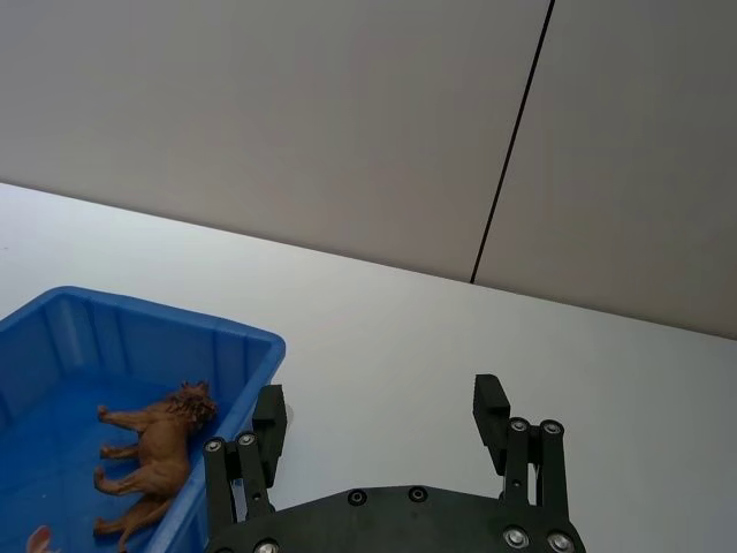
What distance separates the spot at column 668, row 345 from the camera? 48.8 centimetres
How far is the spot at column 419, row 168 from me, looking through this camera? 49.8 centimetres
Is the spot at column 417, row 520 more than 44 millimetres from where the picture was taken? yes
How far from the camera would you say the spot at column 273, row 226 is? 57.3 centimetres
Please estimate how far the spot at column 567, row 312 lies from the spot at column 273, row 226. 36.8 centimetres
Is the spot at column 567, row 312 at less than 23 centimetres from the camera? no
